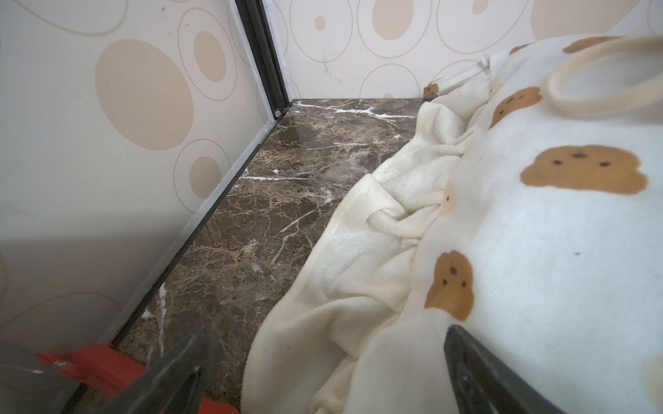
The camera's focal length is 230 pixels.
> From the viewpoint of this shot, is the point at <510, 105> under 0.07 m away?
No
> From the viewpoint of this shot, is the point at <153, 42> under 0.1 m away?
No
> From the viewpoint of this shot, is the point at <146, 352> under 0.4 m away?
Yes
